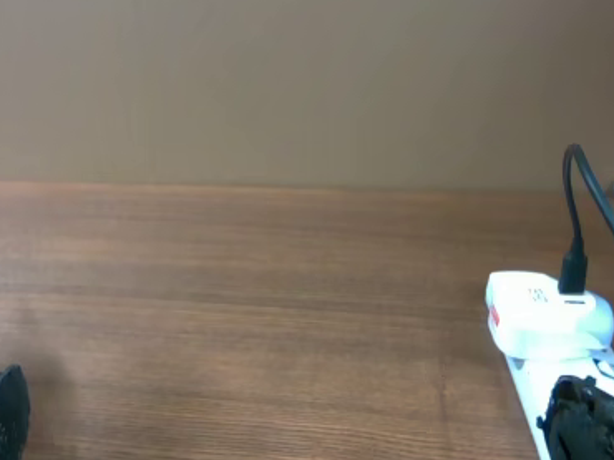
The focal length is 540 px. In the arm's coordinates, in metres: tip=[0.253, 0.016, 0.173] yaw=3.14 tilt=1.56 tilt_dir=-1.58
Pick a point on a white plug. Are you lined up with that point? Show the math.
White plug: pixel (543, 309)
Going straight down, the gripper lands: below the image
Error right in the image ≈ 0.157 m
Error up in the image ≈ 0.203 m
Image right, in the arm's axes = (cos(yaw), sin(yaw)) = (cos(3.14), sin(3.14)) = (-1.000, 0.002)
Image up, in the arm's axes = (-sin(yaw), cos(yaw)) = (-0.002, -1.000)
Move = error right · image right + error up · image up = 0.157 · (-1.000, 0.002) + 0.203 · (-0.002, -1.000) = (-0.157, -0.203) m
Goal = tip + move = (0.253, 0.016) + (-0.157, -0.203) = (0.096, -0.187) m
Distance to move = √((-0.157)² + (-0.203)²) = 0.257 m
Lined up (within 0.02 m)? 0.257 ≥ 0.02, so no
